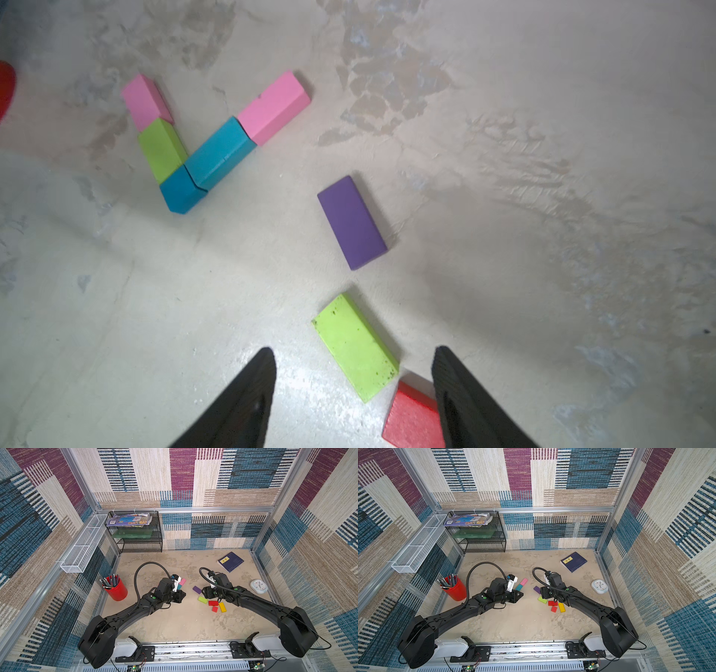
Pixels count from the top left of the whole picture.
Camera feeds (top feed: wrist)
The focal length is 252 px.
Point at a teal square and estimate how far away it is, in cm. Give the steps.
Pixel: (181, 192)
Edges: (166, 204), (192, 180)
Size in the image = √((192 - 166)² + (204 - 180)²) = 35 px
True size ≈ 3.0 cm
Distance = focal length × true size / size in the image = 252 × 3.0 / 35 = 21.6 cm
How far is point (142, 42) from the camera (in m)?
0.29
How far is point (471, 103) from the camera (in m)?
0.20
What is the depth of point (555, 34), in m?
0.19
